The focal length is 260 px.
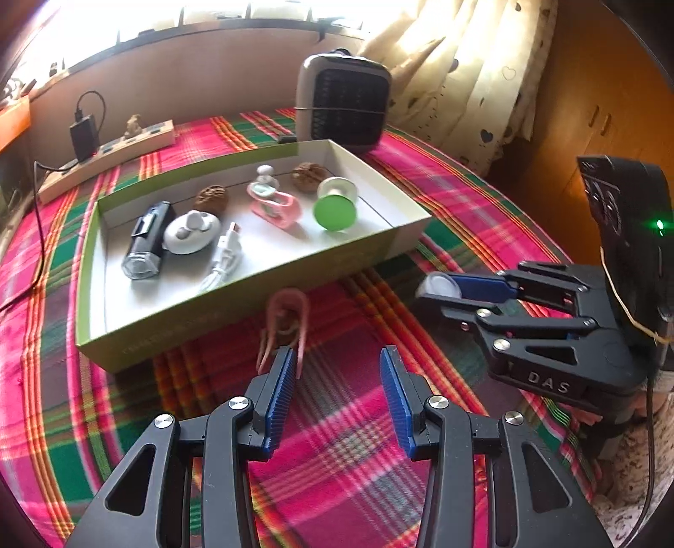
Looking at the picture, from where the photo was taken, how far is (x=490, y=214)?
0.289 metres

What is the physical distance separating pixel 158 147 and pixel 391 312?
38.9cm

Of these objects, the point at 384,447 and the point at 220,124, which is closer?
the point at 384,447

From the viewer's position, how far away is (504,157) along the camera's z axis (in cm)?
76.3

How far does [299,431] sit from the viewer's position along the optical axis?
0.368ft

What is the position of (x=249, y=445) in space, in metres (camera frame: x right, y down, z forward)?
(-0.026, 0.047, 0.063)

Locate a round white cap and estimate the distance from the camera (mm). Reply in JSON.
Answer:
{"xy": [440, 284], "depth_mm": 163}

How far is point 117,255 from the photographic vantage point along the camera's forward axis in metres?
0.151

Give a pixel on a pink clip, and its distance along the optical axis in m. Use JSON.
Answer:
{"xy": [274, 312], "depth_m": 0.138}

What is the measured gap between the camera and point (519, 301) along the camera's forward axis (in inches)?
7.74

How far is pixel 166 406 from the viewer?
103mm

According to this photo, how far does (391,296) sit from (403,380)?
8.9 cm

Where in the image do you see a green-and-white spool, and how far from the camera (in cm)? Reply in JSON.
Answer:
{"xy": [334, 206], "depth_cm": 18.6}

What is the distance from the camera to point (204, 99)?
0.383 m

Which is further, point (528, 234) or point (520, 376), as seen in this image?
point (528, 234)

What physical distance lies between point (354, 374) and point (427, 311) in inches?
2.41

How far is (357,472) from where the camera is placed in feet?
0.337

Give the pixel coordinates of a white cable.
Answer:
[225, 256]

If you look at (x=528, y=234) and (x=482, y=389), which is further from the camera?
(x=528, y=234)

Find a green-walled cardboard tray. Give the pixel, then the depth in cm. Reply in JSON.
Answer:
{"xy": [235, 312], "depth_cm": 13.1}

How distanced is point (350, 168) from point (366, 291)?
0.440 feet

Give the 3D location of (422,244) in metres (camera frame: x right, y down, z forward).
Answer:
(0.075, -0.037, 0.218)

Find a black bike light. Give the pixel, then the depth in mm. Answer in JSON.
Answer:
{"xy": [147, 235], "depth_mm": 141}
